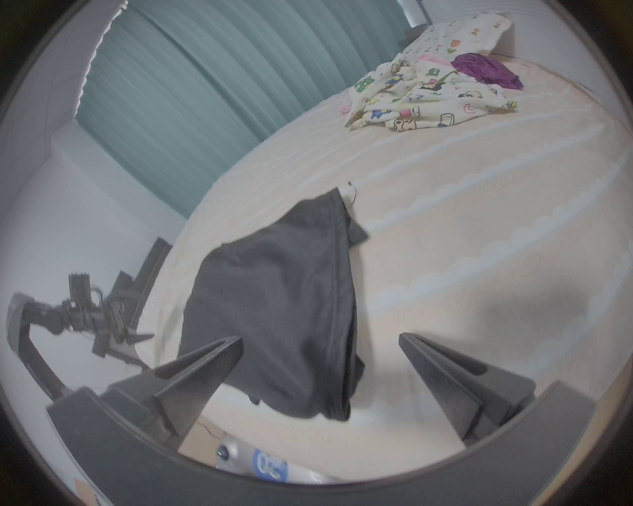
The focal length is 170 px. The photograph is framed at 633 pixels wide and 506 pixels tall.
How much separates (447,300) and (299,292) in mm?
122

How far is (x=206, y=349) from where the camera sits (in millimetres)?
68

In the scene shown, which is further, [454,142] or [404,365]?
[454,142]

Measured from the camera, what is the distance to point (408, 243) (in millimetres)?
133

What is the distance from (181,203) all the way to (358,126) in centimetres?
259.6

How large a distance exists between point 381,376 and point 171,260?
37.53 inches

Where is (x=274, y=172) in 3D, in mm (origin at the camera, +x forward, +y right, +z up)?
(441, -115, 225)

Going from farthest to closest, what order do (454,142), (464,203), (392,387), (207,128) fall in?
(207,128), (454,142), (464,203), (392,387)

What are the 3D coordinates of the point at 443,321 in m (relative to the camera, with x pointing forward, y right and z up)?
(0.090, 0.083, -0.044)

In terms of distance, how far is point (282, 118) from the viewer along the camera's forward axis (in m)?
1.25

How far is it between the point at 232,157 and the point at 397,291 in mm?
1978

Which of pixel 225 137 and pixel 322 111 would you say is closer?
pixel 322 111

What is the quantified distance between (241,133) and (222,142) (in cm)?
23.1

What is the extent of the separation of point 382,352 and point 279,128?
1760 millimetres

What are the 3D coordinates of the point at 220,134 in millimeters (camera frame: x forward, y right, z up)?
(1313, -931, 1153)

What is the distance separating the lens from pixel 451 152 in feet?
0.50

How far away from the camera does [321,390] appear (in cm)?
10.0

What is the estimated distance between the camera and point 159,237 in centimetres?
176.3

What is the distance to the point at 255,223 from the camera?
321mm

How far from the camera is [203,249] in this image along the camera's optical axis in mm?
441

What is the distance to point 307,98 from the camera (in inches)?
44.05

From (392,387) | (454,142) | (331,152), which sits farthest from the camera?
(331,152)

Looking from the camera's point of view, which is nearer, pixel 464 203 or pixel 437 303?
pixel 437 303
